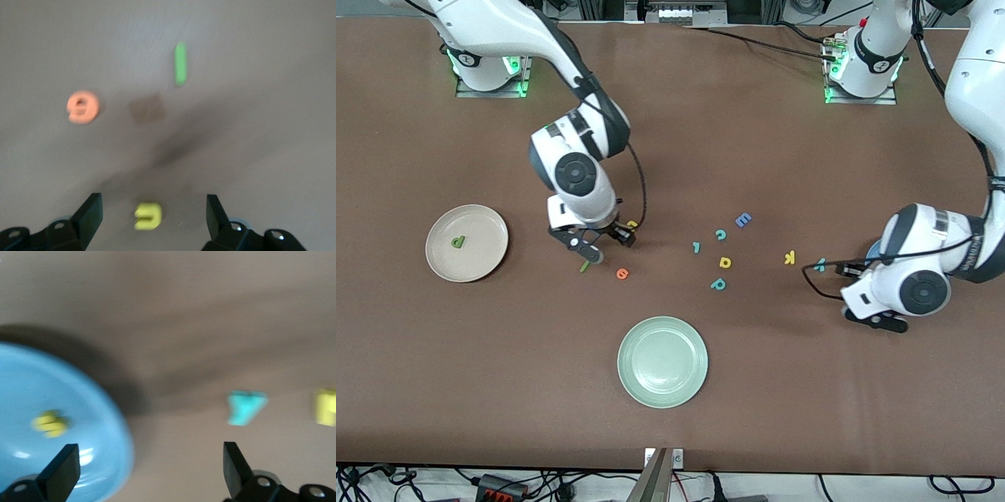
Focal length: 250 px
Pointing the fingers straight at the blue plate at pixel (1, 390) calls for a shift of 5 inches to the left and 1 inch up.
The distance from the camera to the blue plate at pixel (1, 390) is 8 inches.
